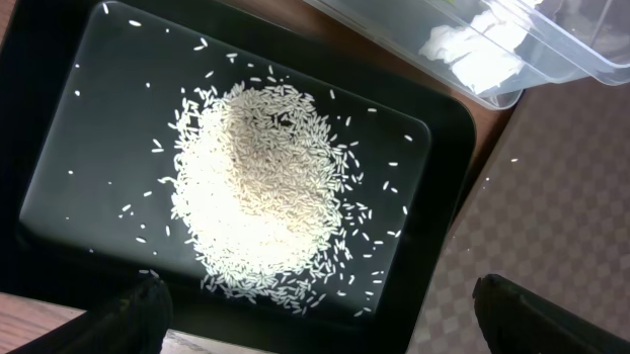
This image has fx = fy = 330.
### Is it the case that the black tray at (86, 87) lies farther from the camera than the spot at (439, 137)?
no

